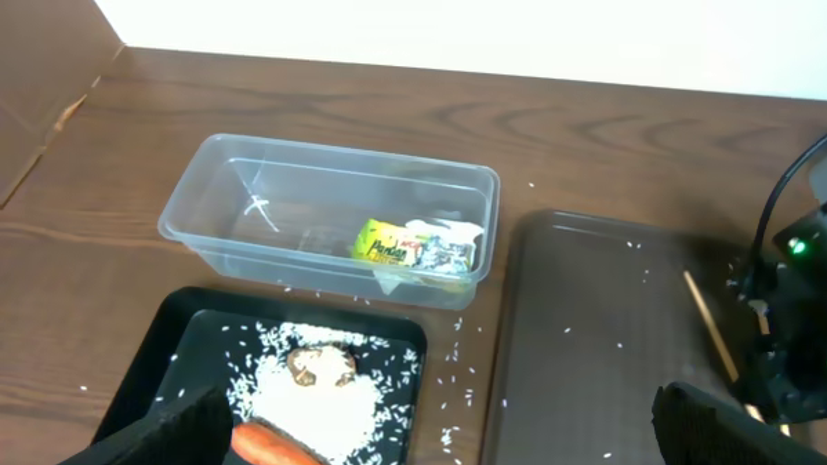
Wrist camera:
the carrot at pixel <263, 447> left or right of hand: Left.
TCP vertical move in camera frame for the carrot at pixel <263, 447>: Down.
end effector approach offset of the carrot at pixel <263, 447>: 8.1 inches.
